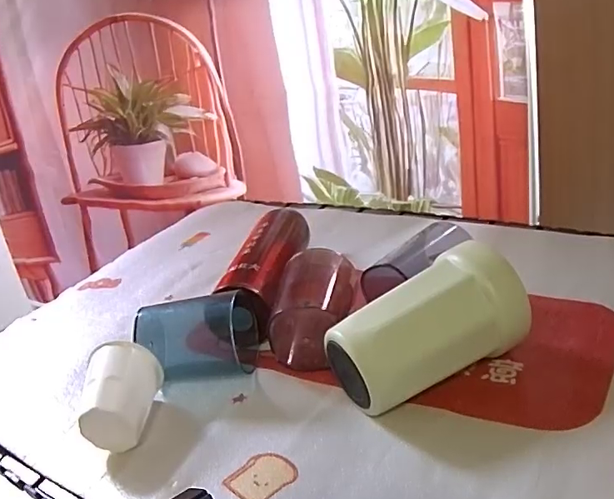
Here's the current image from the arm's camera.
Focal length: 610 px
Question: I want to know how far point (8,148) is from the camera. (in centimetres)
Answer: About 124.7 cm

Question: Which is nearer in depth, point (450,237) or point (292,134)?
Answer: Point (450,237)

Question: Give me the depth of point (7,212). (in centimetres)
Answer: About 133.0 cm

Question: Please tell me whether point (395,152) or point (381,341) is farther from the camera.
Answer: Point (395,152)

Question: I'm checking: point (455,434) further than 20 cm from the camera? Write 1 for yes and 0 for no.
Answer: 1

